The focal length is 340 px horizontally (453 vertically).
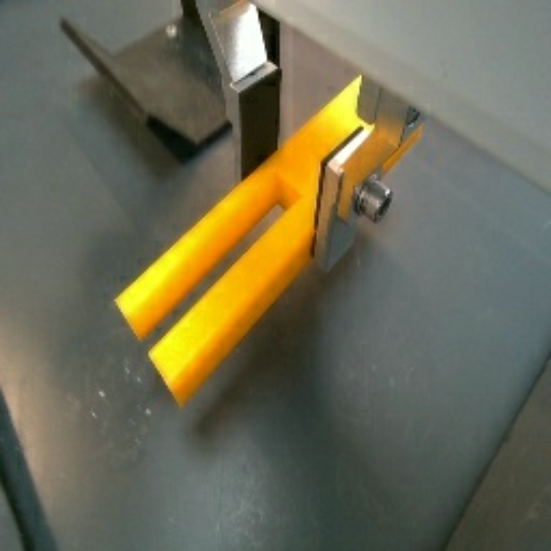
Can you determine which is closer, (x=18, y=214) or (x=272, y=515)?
(x=272, y=515)

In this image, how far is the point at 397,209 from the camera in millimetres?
203

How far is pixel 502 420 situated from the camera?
14.7 centimetres

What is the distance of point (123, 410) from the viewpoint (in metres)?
0.15

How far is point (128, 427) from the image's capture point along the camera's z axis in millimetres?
150

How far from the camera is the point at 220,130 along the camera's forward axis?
0.766ft

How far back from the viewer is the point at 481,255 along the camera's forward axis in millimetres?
187

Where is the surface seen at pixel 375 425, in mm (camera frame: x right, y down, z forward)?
(47, 49, 148)

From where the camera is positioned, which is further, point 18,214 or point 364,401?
point 18,214

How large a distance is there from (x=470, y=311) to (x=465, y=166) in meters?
0.09

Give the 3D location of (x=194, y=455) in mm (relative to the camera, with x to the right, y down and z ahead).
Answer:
(-32, 57, 145)

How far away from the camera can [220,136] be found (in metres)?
0.24

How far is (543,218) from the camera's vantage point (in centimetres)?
19.7

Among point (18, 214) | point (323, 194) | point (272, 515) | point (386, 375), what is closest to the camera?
point (323, 194)

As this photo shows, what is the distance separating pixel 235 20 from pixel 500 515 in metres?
0.16

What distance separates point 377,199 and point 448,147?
0.15 m

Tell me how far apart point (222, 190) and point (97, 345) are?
0.324 feet

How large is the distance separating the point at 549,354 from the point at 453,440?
6.3cm

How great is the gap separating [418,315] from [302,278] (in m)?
0.06

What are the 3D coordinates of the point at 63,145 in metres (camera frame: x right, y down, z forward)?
(-0.146, -0.071, 0.238)

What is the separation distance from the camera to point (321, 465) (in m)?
0.14

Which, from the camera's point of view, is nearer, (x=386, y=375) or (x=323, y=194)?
(x=323, y=194)

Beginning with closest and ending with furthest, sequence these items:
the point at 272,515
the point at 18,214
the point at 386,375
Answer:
the point at 272,515 → the point at 386,375 → the point at 18,214
